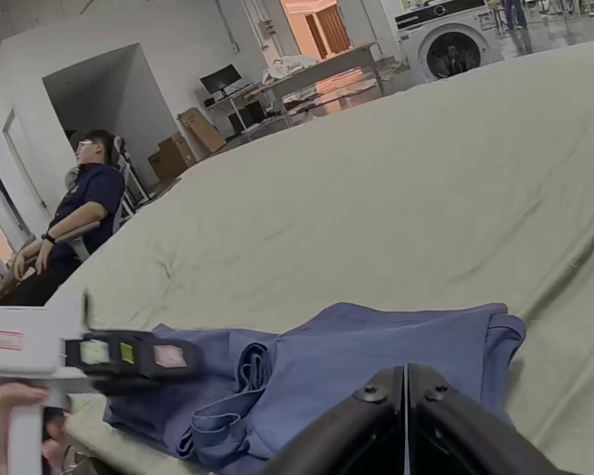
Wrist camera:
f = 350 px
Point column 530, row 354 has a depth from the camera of 19.7 cm.
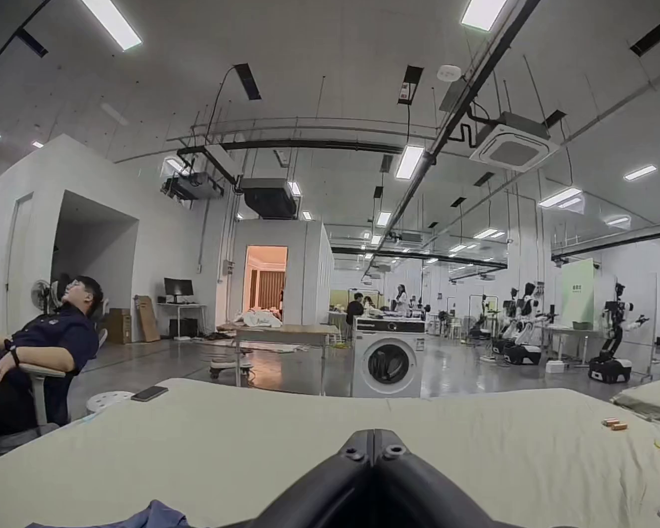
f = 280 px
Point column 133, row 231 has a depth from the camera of 482.8 cm.
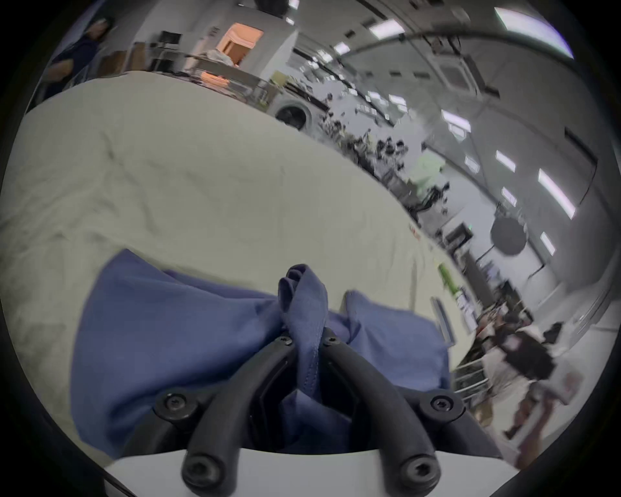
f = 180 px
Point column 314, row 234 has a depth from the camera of 26.6 cm.
